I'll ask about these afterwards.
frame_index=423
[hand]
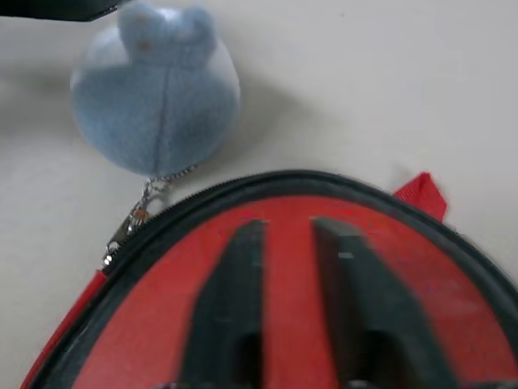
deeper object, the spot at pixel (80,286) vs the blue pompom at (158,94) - The spot at pixel (80,286).
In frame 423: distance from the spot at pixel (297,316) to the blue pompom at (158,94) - 0.100 m.
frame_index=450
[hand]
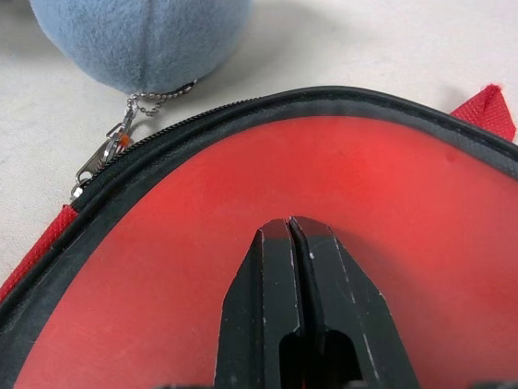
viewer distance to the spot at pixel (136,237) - 0.102 m.
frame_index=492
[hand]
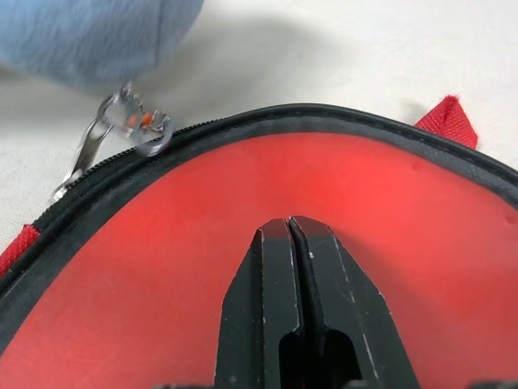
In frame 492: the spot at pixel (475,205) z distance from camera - 0.116 m.
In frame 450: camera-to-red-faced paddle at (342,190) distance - 0.113 m.
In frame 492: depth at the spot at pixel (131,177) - 0.111 m.
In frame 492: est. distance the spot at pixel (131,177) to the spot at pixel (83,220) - 0.019 m.
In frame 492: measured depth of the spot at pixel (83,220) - 0.104 m.
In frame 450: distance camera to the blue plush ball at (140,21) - 0.107 m.
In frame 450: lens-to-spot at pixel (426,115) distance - 0.124 m.
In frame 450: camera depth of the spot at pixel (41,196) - 0.125 m.
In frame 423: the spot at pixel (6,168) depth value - 0.208 m.
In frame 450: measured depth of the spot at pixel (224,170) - 0.113 m.
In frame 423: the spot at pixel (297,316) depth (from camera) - 0.126 m.
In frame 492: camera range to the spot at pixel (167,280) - 0.099 m.
